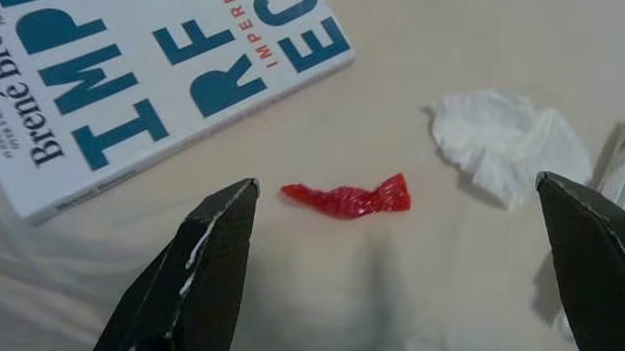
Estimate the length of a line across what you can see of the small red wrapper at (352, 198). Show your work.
Real size ≈ 5.4 cm
Edges: (302, 203), (408, 193)
Apparent size = √((408 - 302)² + (203 - 193)²) = 106 px
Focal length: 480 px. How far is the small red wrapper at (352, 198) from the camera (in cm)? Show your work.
Distance from the camera = focal length · real size / apparent size = 480 · 5.4 / 106 = 24.5 cm
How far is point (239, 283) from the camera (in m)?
0.10
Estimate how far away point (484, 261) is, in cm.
23.5
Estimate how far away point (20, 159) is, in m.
0.22
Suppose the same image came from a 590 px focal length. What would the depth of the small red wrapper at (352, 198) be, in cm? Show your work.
Distance from the camera = focal length · real size / apparent size = 590 · 5.4 / 106 = 30.1 cm
